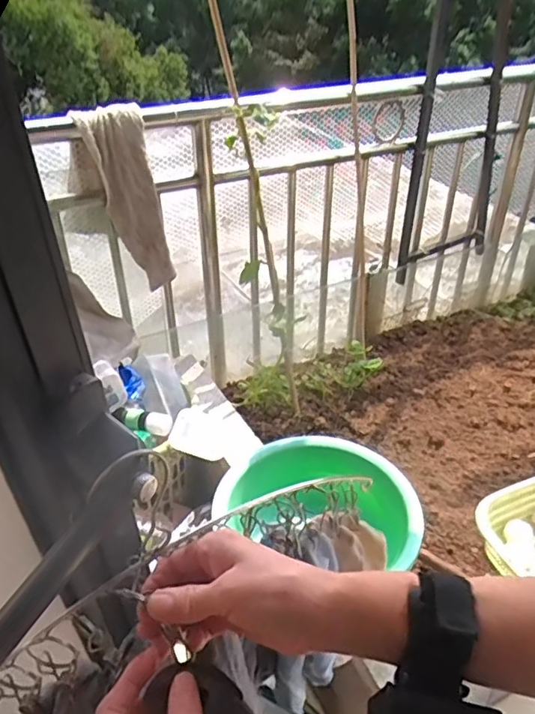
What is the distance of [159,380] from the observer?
1393mm

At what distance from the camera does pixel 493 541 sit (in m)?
1.024

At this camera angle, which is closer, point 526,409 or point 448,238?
point 526,409

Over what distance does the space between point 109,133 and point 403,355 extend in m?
1.087

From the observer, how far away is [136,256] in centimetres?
135.4

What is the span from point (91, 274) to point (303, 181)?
1.659 metres

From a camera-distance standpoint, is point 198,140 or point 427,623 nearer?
point 427,623

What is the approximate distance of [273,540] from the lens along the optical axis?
44.6cm

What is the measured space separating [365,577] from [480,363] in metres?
1.555

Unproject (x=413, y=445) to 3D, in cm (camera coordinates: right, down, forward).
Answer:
(39.1, 23.5, 151.5)

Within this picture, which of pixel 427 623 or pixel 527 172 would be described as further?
pixel 527 172

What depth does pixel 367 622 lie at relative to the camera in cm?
32.4

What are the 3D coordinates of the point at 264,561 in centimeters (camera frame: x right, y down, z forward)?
(-0.2, 12.4, 34.6)

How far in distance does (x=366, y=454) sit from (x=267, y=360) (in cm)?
107.8

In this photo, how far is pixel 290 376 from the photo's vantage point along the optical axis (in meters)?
1.631

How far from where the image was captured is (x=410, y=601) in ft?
1.078

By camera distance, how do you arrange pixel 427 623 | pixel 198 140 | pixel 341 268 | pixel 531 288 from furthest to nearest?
pixel 341 268
pixel 531 288
pixel 198 140
pixel 427 623

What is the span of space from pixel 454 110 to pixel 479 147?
0.174m

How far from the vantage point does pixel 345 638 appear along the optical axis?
32.9 cm

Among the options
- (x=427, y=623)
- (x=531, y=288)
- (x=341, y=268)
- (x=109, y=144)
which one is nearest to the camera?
(x=427, y=623)

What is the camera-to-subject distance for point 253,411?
1.596 meters

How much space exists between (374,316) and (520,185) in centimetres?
74.0

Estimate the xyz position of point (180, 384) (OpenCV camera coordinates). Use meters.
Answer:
(-0.215, 0.068, 1.409)
